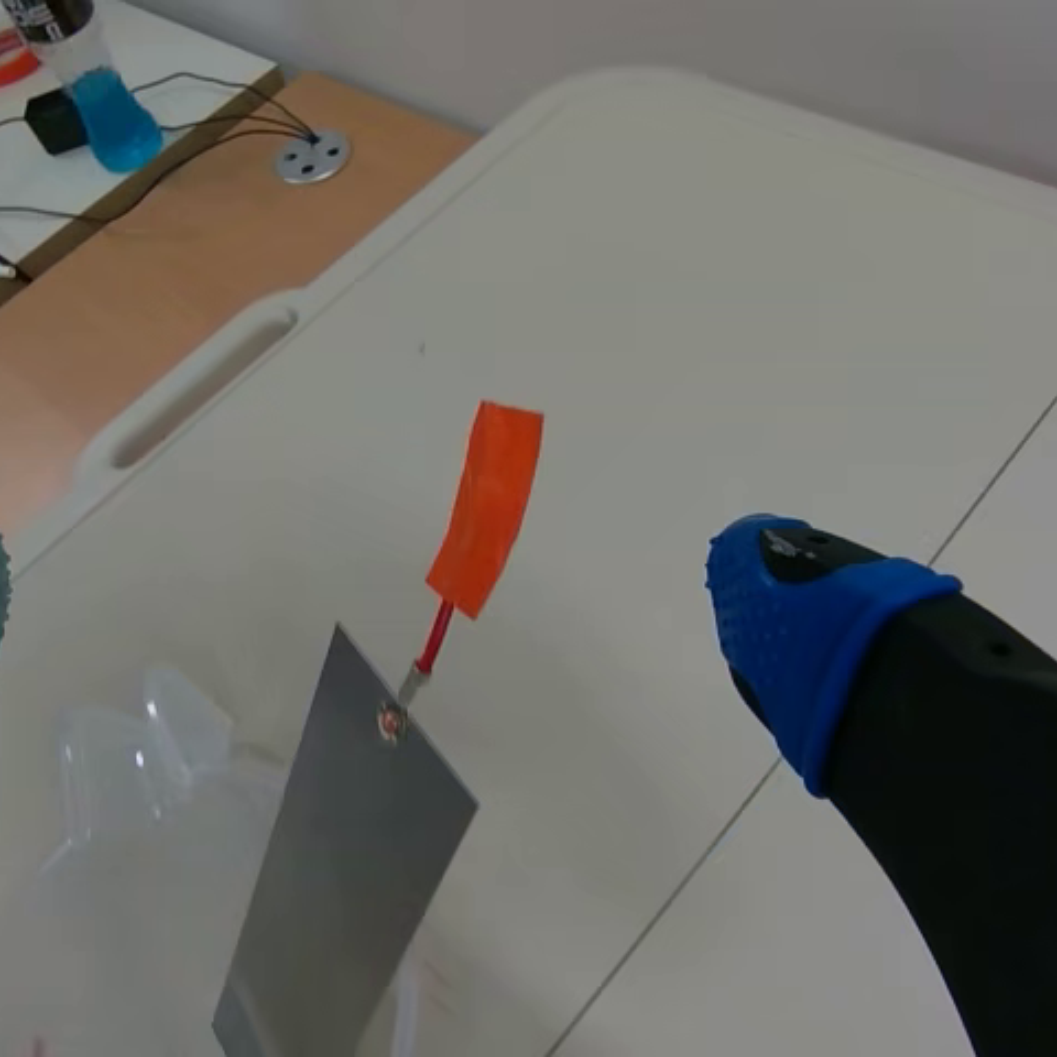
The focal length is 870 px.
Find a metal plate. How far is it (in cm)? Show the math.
Position in the image: (304, 164)
Opposite edges: (278, 171), (349, 145)
Span in pixels = √((349 - 278)² + (171 - 145)²) = 76 px
Actual span ≈ 7.2 cm
Depth = focal length × actual span / span in pixels = 870 × 7.2 / 76 = 82.4 cm
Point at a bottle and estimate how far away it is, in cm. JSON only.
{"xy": [100, 93], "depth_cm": 81.4}
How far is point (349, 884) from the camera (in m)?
0.172
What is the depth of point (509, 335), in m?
0.362
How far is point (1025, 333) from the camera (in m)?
0.312
